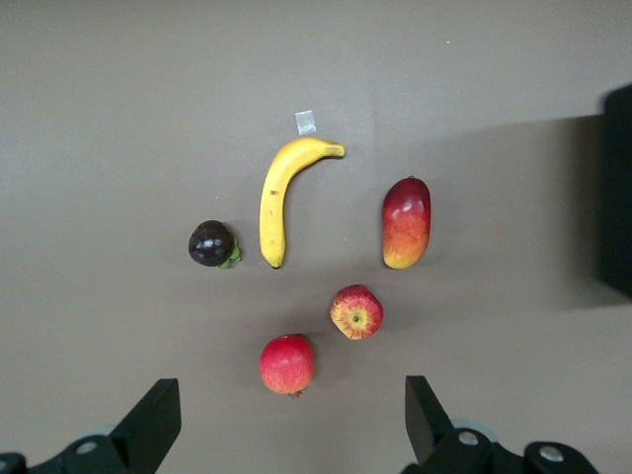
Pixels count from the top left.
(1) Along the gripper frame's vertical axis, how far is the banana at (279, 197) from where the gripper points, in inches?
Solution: up: 4 inches
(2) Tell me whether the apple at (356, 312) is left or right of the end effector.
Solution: right
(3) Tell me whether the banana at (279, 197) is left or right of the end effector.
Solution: left
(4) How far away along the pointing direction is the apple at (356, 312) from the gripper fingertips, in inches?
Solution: approx. 13 inches
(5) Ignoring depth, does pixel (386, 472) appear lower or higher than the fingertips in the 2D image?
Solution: lower
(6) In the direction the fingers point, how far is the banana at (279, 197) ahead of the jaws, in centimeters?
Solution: approx. 35 centimeters
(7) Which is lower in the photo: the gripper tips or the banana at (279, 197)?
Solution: the gripper tips
